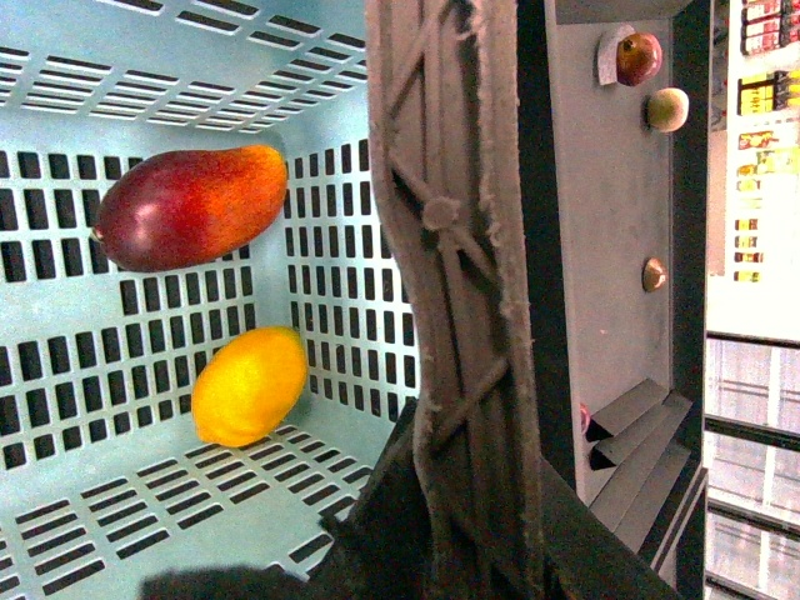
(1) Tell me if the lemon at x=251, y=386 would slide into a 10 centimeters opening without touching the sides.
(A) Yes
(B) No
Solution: A
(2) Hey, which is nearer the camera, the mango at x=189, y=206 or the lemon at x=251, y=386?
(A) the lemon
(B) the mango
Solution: B
